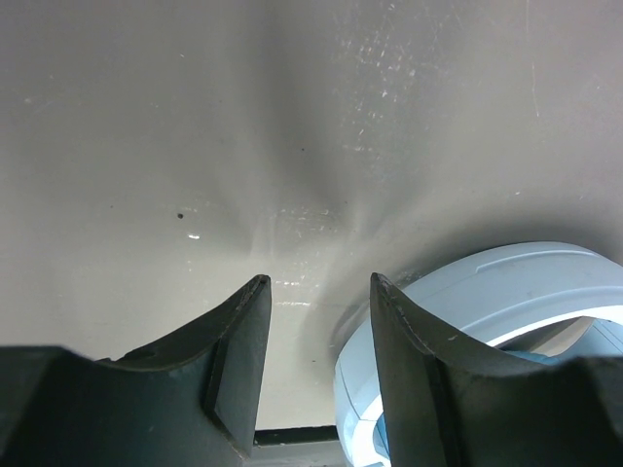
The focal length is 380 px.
Point (49, 110) has a depth from the camera of 10 centimetres.
Given point (130, 70) and point (428, 166), the farther one from the lens is point (428, 166).
Of point (367, 26) and point (116, 301), the camera is closer to point (367, 26).
